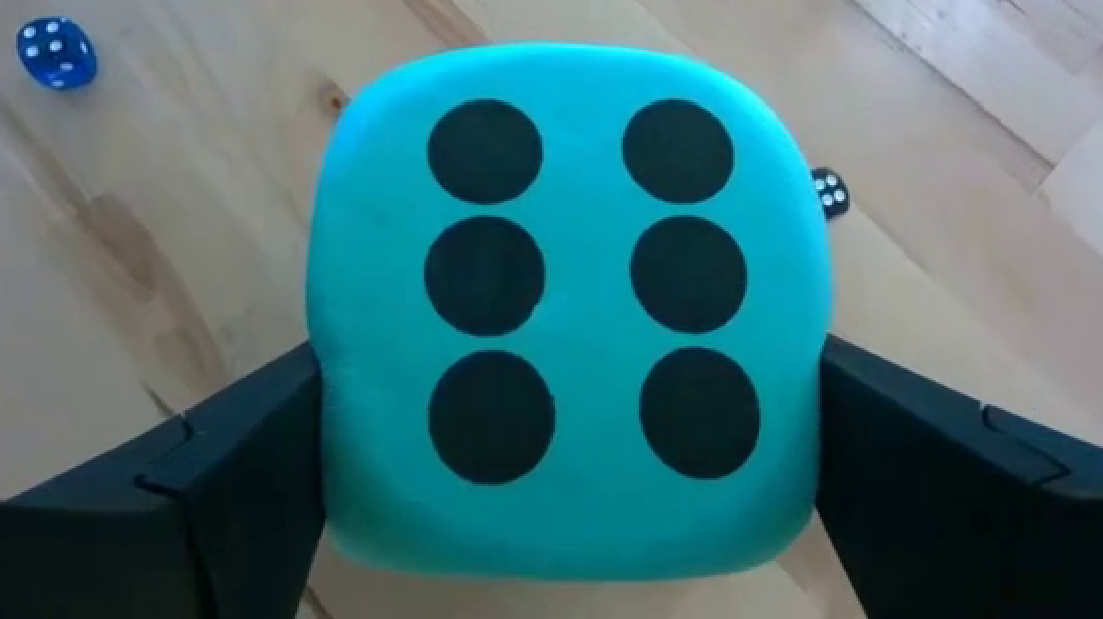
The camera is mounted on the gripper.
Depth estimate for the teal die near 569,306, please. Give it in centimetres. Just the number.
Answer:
9.1
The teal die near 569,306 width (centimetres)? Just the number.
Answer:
7.4
